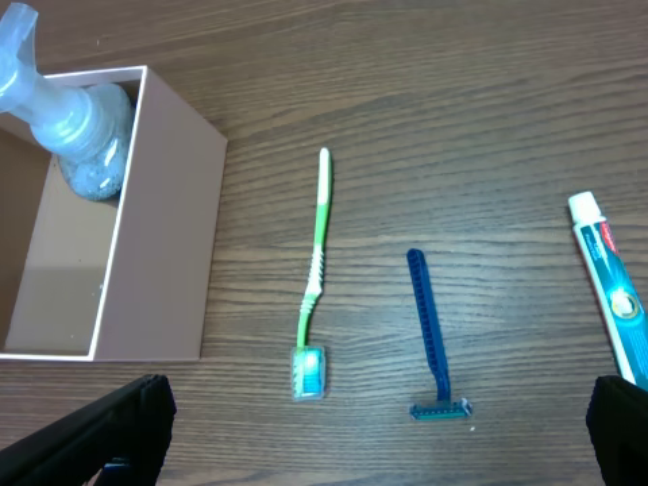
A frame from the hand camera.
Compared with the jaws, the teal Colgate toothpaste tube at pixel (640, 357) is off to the right.
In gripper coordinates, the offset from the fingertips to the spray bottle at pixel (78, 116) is 0.170 m left, 0.033 m up and 0.183 m forward.
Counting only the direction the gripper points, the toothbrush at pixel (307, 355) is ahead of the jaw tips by 0.171 m.
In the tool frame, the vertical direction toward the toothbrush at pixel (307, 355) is down.
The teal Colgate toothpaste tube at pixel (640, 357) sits 0.262 m from the camera.
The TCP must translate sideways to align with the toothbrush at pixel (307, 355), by 0.048 m left.
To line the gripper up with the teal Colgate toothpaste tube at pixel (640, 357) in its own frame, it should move 0.160 m right and 0.101 m down.
